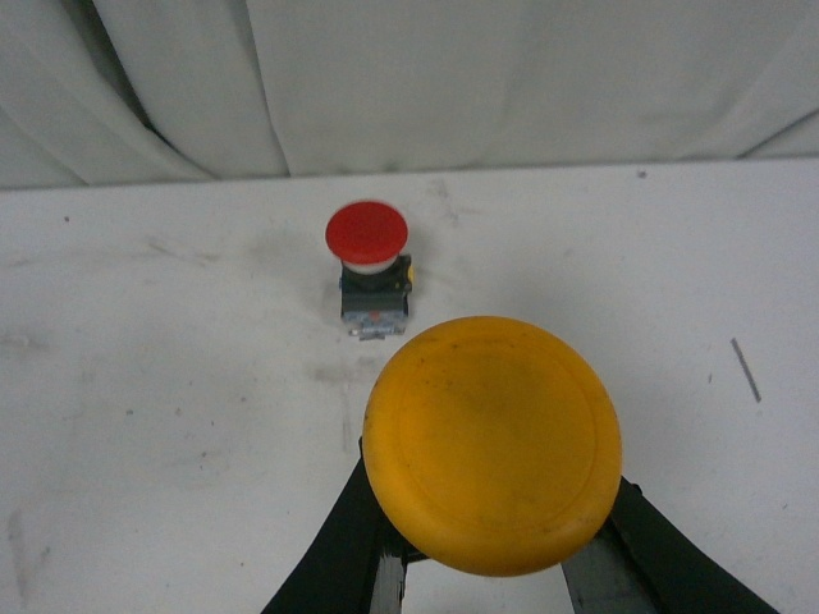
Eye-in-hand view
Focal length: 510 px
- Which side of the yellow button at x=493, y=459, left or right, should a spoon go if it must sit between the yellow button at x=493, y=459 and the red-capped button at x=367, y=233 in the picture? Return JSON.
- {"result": "left"}
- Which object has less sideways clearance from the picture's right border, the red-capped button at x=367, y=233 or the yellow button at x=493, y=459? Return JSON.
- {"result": "the yellow button"}
